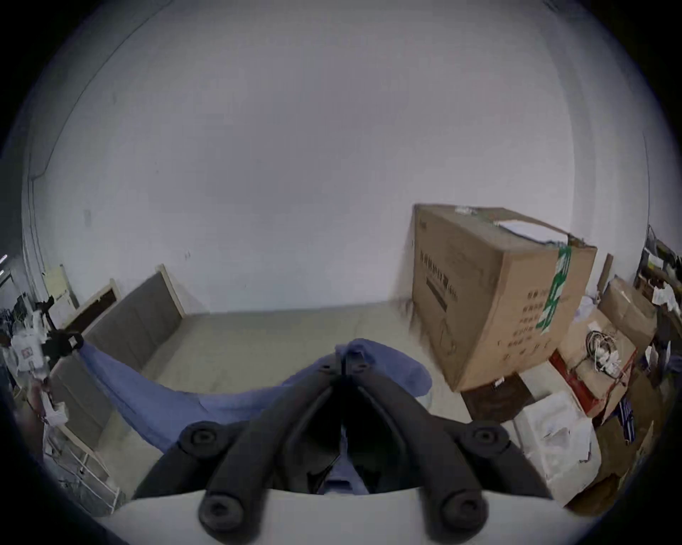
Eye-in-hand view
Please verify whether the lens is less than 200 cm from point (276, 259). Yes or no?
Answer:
Yes
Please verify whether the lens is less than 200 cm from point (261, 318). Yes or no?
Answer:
Yes
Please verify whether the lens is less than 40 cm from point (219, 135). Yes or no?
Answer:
No
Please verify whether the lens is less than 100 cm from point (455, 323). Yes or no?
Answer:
Yes
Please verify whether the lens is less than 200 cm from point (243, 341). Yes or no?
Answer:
Yes
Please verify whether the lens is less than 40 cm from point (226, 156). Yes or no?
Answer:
No
